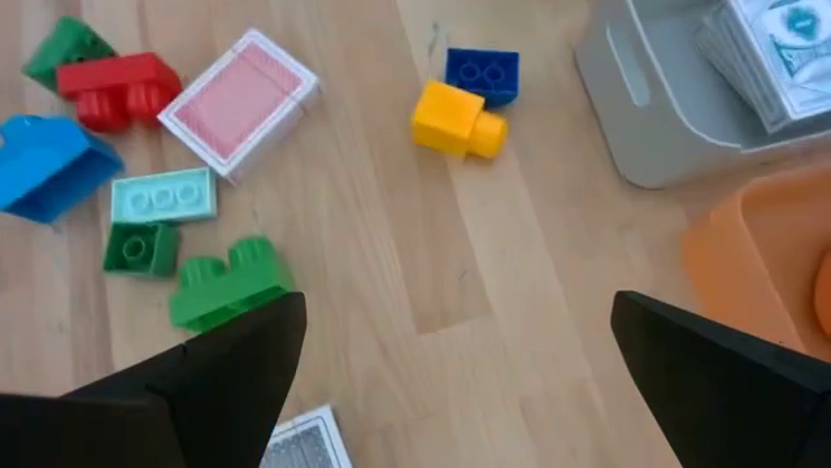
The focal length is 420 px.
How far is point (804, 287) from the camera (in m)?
0.255
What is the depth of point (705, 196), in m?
0.273
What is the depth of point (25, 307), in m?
0.264
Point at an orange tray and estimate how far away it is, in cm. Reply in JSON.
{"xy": [751, 260], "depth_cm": 20.1}
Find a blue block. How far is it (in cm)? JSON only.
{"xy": [59, 161], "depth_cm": 25.3}
